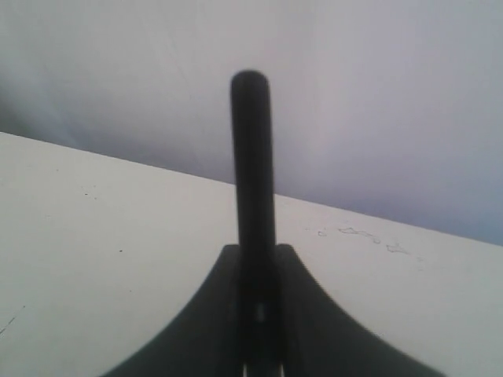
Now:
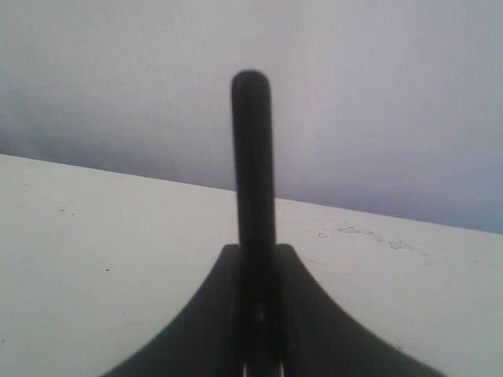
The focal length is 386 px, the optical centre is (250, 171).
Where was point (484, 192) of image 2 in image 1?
[491, 203]
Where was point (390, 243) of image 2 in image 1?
[387, 246]
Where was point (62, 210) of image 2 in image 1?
[85, 194]
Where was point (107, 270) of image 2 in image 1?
[119, 251]
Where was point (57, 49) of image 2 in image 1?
[91, 44]
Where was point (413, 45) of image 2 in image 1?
[420, 53]
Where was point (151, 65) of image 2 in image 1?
[174, 63]
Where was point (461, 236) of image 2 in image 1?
[459, 245]
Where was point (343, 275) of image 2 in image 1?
[337, 273]
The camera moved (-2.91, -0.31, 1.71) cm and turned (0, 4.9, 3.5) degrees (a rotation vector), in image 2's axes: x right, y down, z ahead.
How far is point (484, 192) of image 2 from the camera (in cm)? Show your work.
In image 1: (491, 203)
Lens distortion: small
Corrected for the turn = (491, 203) rotated by (0, -4.9, -3.5) degrees = (449, 188)
Shift in x = 449 - 484 = -35 px
Pixels from centre = 449 - 250 = 199 px
Depth = (focal length × move right - pixels from centre × move ahead) / shift = (386 × (-2.91) - 199 × 1.71) / (-35) = (-1123.26 - 340.29) / (-35) = -1463.55 / (-35) = 41.8 cm
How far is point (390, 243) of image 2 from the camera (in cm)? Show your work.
In image 1: (387, 246)
Lens distortion: small
Corrected for the turn = (387, 246) rotated by (0, -4.9, -3.5) degrees = (355, 237)
Shift in x = 355 - 390 = -35 px
Pixels from centre = 355 - 250 = 105 px
Depth = (focal length × move right - pixels from centre × move ahead) / shift = (386 × (-2.91) - 105 × 1.71) / (-35) = (-1123.26 - 179.55) / (-35) = -1302.81 / (-35) = 37.2 cm
